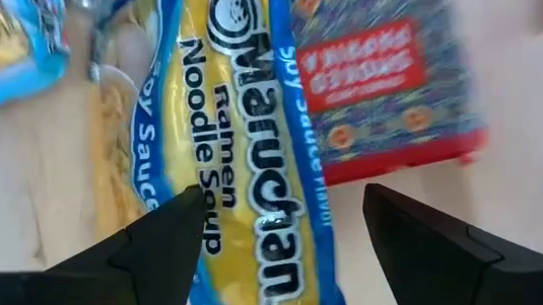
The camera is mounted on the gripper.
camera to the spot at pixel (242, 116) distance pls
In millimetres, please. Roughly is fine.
roughly 95 millimetres
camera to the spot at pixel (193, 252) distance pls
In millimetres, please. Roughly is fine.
roughly 90 millimetres
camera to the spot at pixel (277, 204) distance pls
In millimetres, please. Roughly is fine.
roughly 95 millimetres
